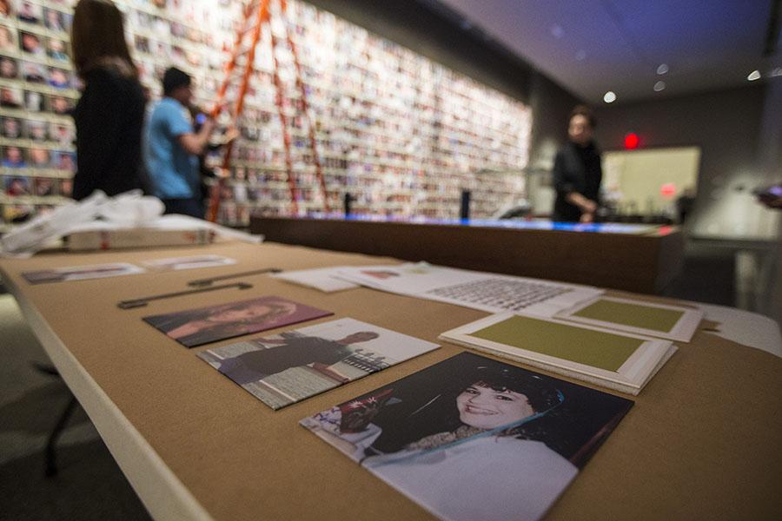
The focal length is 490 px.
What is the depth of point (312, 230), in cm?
251.8
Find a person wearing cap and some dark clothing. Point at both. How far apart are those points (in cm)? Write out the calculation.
Person wearing cap: at (175, 147), depth ~ 304.1 cm
Dark clothing: at (109, 135), depth ~ 221.9 cm
Difference in the image plane ~ 14.8 cm
Depth difference = 304.1 - 221.9 = 82.2 cm
Total distance = sqrt(difference in the image plane**2 + depth difference**2) = sqrt(14.8**2 + 82.2**2) = 83.5 cm
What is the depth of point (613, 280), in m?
1.50
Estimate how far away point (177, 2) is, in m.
4.11
